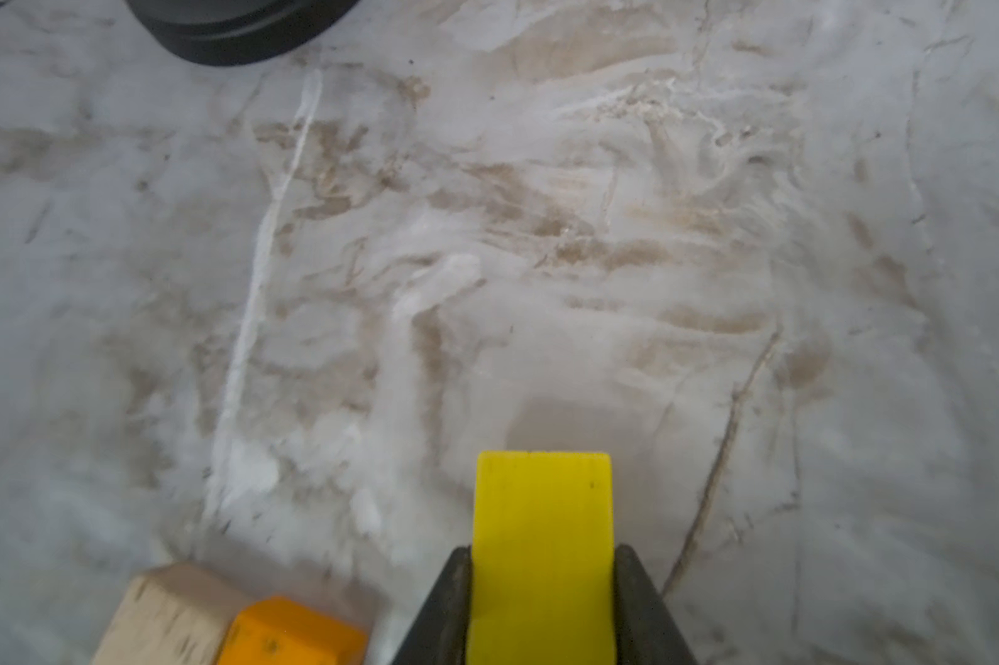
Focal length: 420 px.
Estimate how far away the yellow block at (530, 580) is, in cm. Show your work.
Real size ≈ 2.9 cm
Edge pixels: (472, 580), (612, 580)
Apparent size = 612 − 472 = 140 px
Distance = focal length × real size ÷ apparent size = 420 × 2.9 ÷ 140 = 8.7 cm
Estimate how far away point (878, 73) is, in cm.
12.8
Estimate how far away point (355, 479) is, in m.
0.116
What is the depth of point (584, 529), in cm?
8.9
